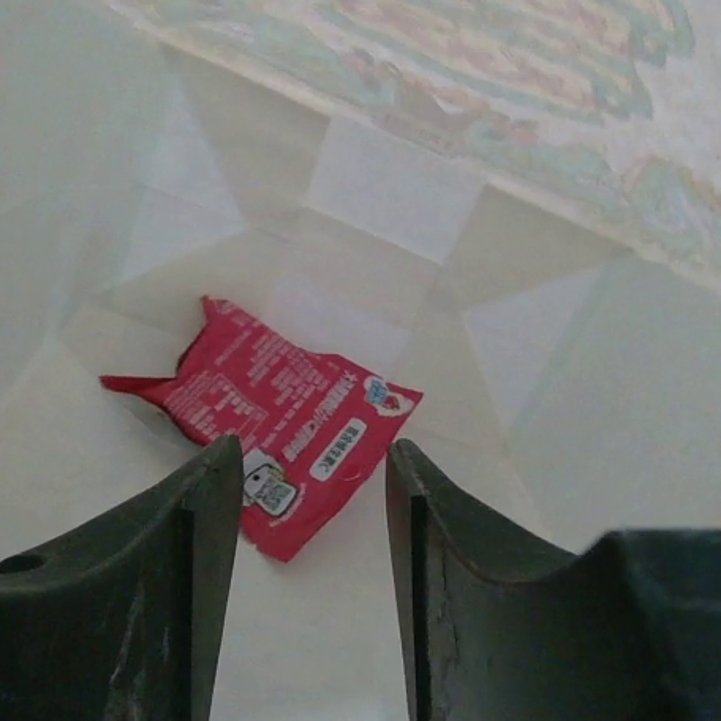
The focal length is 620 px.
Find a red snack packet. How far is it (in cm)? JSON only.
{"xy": [313, 418], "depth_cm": 24.0}
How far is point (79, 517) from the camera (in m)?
0.20
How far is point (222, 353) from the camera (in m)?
0.25
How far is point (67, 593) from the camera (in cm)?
5.6
